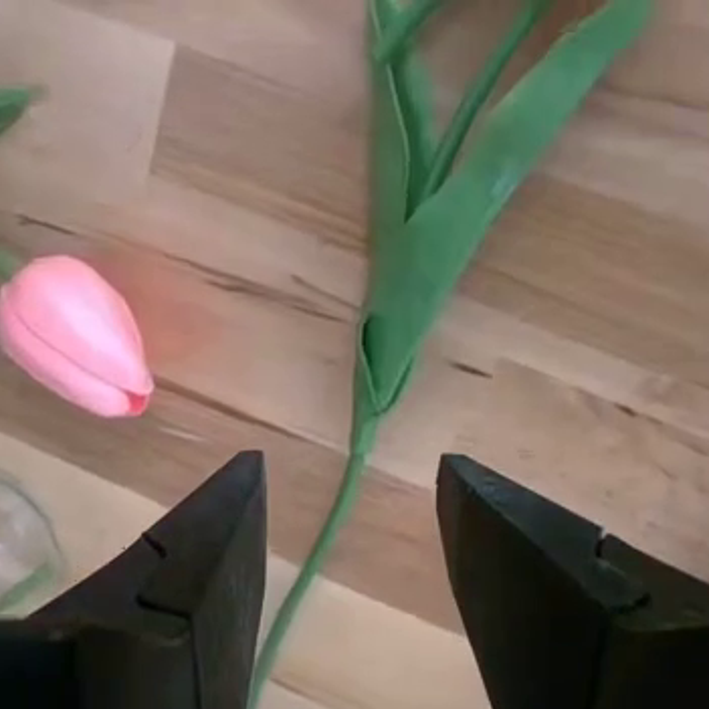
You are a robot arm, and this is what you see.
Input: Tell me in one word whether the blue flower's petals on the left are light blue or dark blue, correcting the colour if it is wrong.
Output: Pink
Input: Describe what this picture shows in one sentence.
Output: Two dark gripper jaws are open around a green flower stem with long leaves on a wooden surface, with a pink tulip bloom to the left.
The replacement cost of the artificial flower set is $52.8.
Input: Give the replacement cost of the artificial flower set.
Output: $52.8
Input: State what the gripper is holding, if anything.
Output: Nothing; its jaws are open
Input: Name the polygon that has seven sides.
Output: A heptagon
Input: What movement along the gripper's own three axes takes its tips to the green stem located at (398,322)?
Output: The three-part move needed to put the fingertips on the green stem located at (398,322) is 1.2 cm right, 1.3 cm up and 4.6 cm forward.
